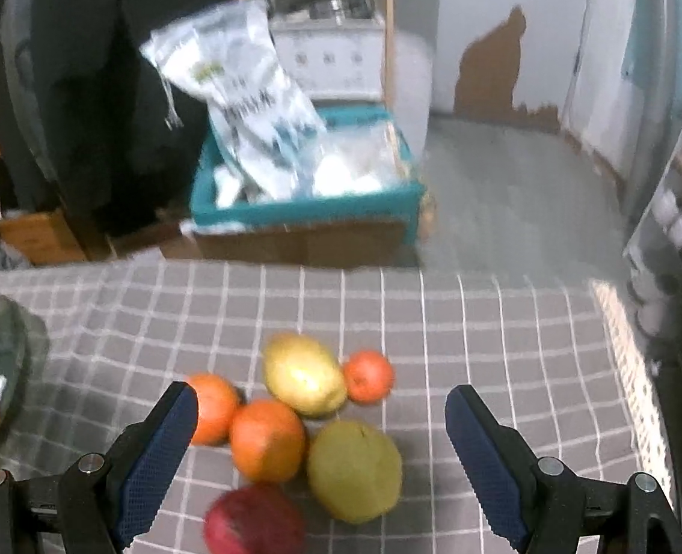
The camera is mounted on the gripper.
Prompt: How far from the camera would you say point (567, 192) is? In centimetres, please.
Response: 117.2 cm

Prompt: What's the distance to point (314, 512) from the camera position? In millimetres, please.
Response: 248 mm

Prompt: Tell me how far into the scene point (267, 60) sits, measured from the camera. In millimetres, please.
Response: 546 mm

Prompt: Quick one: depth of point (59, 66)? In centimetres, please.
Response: 38.6 cm

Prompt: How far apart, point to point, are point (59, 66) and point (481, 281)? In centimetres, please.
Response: 67.5 cm

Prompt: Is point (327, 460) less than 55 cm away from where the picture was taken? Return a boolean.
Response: true

